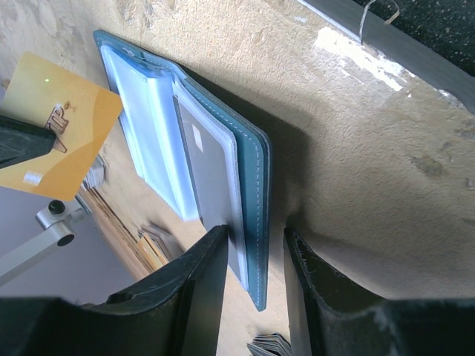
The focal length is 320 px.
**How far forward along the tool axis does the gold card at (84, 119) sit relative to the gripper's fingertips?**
0.075 meters

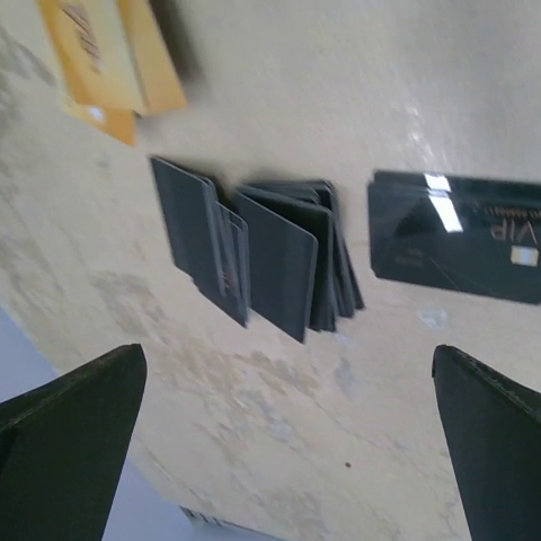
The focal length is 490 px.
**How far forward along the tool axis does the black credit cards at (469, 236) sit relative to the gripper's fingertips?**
0.083 meters

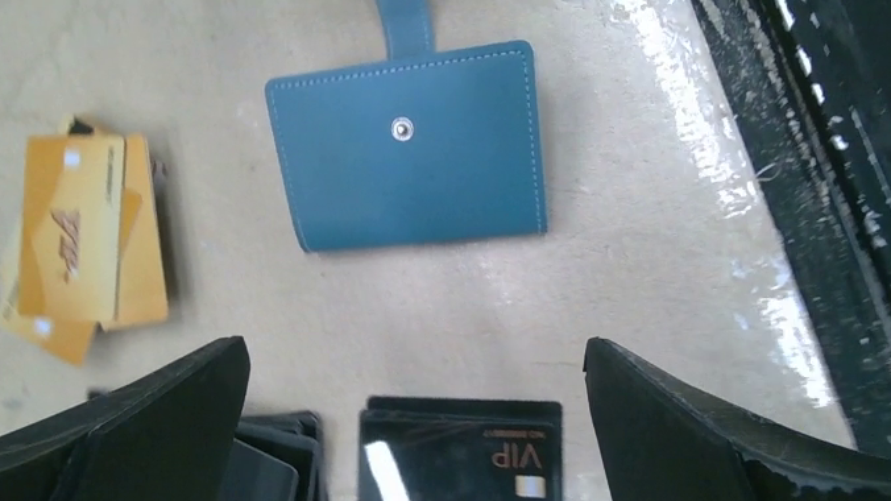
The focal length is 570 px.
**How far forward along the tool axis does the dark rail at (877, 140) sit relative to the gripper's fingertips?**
0.095 meters

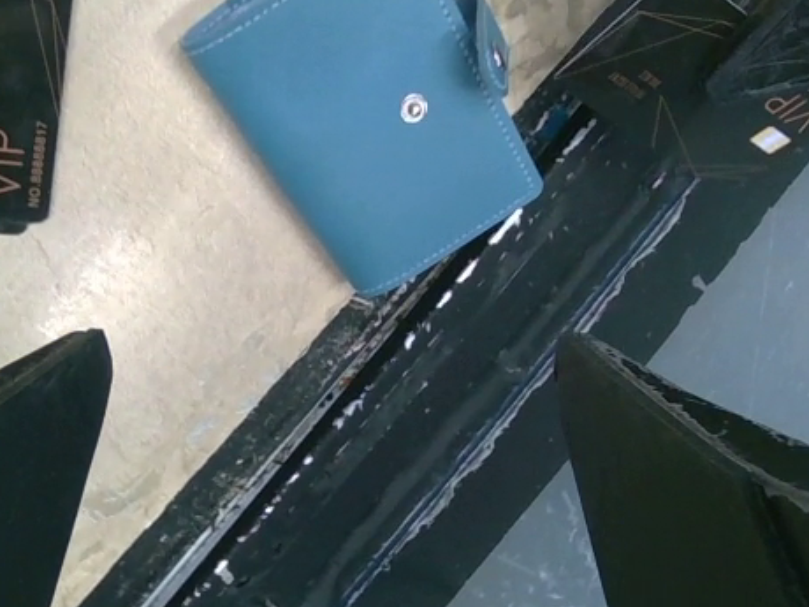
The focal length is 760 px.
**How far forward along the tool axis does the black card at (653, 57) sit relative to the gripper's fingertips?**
0.116 meters

